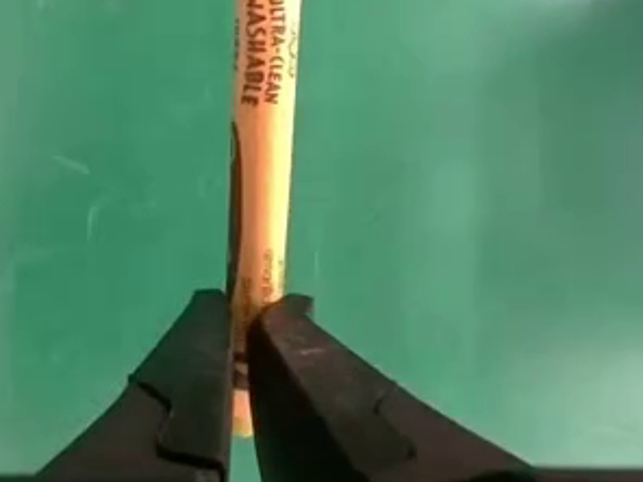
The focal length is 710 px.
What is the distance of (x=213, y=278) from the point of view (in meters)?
0.170

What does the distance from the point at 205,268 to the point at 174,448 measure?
0.110 meters

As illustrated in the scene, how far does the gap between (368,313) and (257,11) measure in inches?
4.41

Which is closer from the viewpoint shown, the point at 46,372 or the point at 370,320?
the point at 46,372

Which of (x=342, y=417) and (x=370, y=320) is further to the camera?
(x=370, y=320)

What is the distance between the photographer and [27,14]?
0.151 meters

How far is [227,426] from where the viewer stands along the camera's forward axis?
68 mm

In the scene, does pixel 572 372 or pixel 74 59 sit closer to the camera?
pixel 74 59

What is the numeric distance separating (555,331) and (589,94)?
6.8 centimetres

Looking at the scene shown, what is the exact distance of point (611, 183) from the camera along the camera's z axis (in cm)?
21.9

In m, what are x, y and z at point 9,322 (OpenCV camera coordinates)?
(-0.070, 0.019, 0.151)

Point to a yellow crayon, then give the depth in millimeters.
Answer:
(266, 66), 89 millimeters

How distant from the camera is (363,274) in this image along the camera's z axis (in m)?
0.187

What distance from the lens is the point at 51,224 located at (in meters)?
0.154

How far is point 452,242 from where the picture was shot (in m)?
0.198

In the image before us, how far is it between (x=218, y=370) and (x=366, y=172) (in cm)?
11.6

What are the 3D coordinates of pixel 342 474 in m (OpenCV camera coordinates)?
(0.002, 0.022, 0.068)

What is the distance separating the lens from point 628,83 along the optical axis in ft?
0.726
